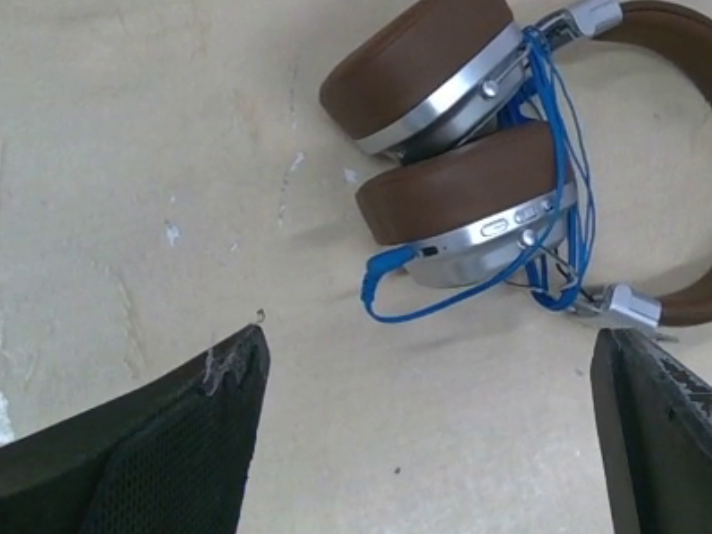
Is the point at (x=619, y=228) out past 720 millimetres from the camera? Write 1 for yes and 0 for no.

0

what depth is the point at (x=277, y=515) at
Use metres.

The camera is 0.301 metres from the point at (x=277, y=515).

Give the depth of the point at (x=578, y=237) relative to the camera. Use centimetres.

28.4 centimetres from the camera.

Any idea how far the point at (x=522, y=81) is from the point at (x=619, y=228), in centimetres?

approx 10.3 centimetres

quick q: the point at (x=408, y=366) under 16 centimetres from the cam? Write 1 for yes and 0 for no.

0

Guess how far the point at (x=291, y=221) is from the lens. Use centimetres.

Close to 31.1 centimetres.

